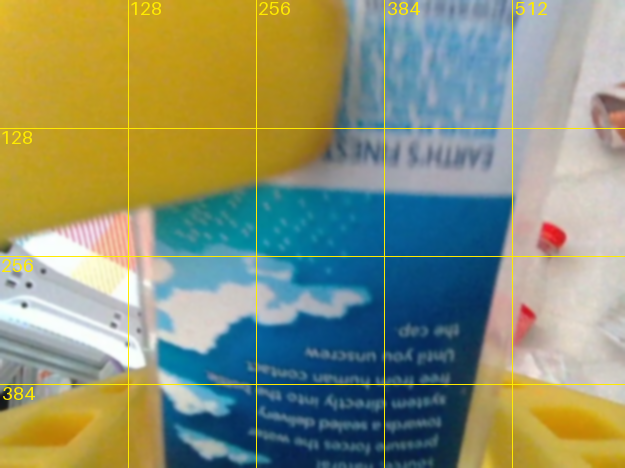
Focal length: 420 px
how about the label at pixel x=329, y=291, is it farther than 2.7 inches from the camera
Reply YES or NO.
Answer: NO
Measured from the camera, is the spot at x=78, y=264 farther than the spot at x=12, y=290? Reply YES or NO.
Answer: YES
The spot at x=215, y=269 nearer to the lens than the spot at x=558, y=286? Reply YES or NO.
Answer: YES
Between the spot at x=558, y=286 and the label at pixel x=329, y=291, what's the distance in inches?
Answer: It comes to 16.3 inches.
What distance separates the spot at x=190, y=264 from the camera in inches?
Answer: 2.1 inches, roughly.
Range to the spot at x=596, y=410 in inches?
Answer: 2.8 inches.
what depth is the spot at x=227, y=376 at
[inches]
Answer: Close to 2.3 inches.
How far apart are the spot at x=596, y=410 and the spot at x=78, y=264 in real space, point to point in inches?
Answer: I'd say 31.8 inches.
